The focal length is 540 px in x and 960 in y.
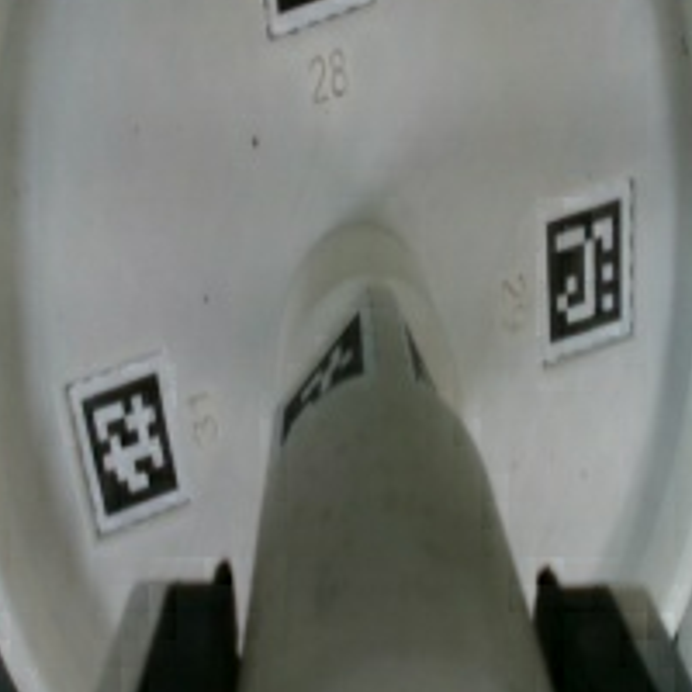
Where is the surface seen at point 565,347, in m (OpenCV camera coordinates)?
(0.061, 0.000, 0.151)

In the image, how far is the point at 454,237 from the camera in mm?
143

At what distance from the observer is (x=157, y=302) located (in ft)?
0.459

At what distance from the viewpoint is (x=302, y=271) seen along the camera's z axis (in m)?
0.140

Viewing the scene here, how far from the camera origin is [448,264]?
144 mm

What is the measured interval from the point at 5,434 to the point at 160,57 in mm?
67

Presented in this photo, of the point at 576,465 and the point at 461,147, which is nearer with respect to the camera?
the point at 461,147

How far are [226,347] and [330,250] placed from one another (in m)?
0.031

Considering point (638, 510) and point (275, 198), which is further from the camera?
point (638, 510)

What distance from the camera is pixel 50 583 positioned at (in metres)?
0.150

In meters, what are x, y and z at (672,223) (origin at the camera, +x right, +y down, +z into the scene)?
(0.086, -0.018, 0.144)

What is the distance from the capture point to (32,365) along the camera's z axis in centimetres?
14.0

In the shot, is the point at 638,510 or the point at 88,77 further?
the point at 638,510

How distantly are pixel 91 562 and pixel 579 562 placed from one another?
141 mm

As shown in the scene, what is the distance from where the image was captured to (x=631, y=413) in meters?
0.156

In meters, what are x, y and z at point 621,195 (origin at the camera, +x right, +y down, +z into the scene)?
(0.072, -0.022, 0.143)

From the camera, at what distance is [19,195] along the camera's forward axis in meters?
0.131

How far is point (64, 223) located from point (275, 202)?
5.1 cm

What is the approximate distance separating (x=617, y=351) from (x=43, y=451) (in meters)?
0.155

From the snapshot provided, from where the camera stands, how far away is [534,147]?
139mm

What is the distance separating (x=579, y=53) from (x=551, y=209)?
22mm
